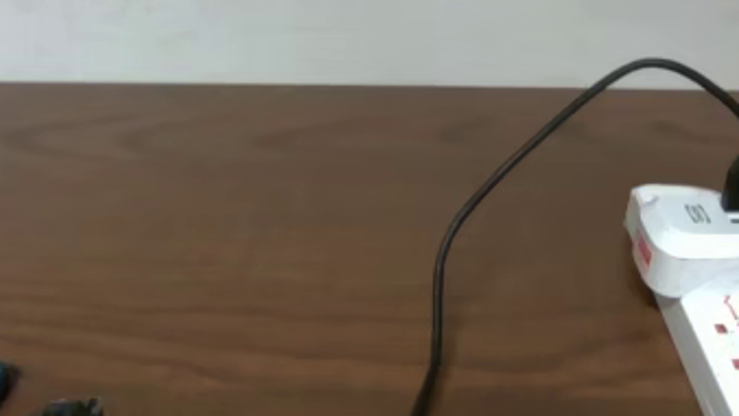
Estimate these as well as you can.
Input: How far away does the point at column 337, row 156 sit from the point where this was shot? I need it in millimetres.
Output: Around 507 millimetres.
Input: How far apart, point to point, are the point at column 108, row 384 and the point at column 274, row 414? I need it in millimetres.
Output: Around 81 millimetres.
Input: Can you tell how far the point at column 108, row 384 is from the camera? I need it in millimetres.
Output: Around 333 millimetres.
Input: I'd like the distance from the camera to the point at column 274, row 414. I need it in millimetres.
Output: Around 312 millimetres.
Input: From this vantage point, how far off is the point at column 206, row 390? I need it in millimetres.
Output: Around 327 millimetres.
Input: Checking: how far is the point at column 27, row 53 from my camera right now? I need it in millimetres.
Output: Around 628 millimetres.
